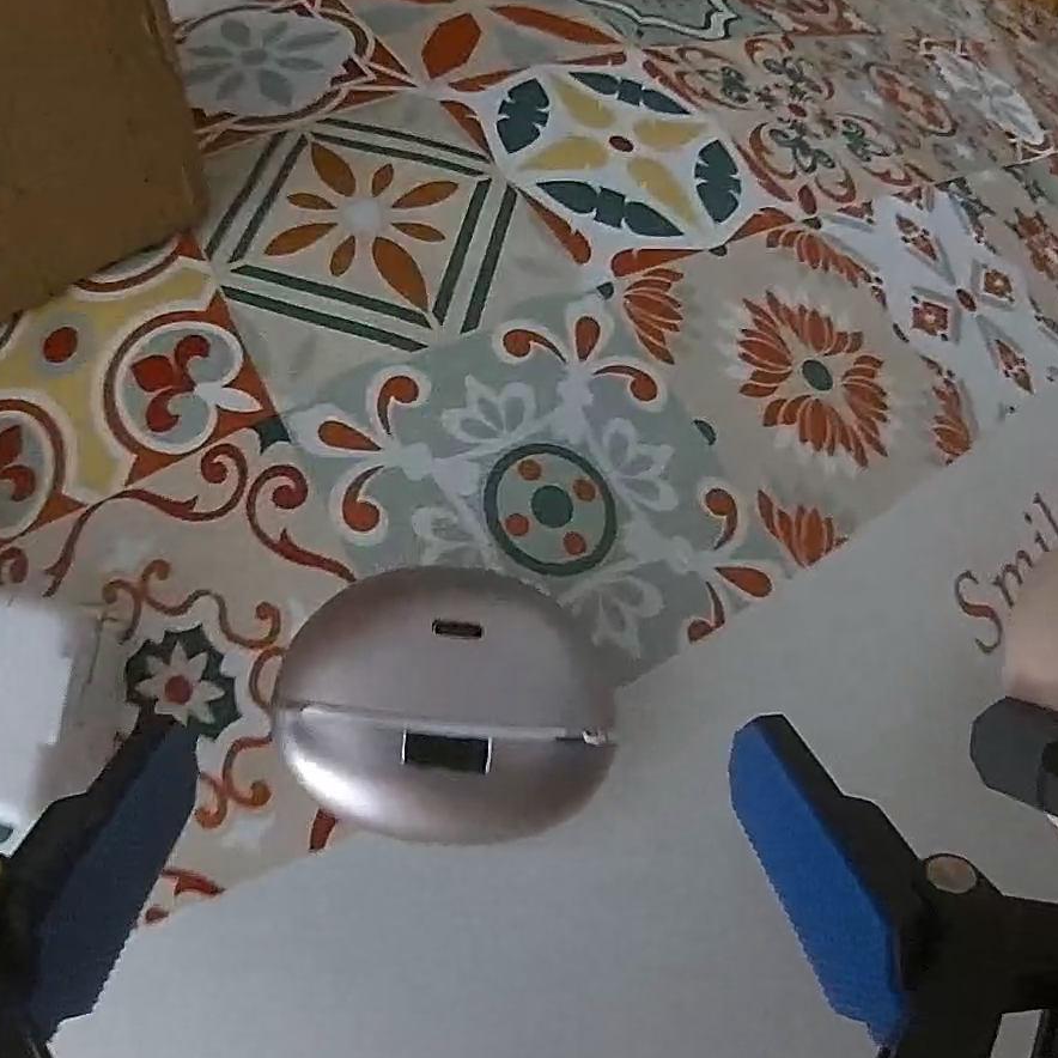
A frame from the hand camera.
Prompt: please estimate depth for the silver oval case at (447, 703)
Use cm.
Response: ~12 centimeters

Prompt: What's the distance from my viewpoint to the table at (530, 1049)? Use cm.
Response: ~12 centimeters

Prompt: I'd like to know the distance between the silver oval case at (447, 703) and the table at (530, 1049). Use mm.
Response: ~80 millimeters

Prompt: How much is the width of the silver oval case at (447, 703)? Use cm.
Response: ~6 centimeters

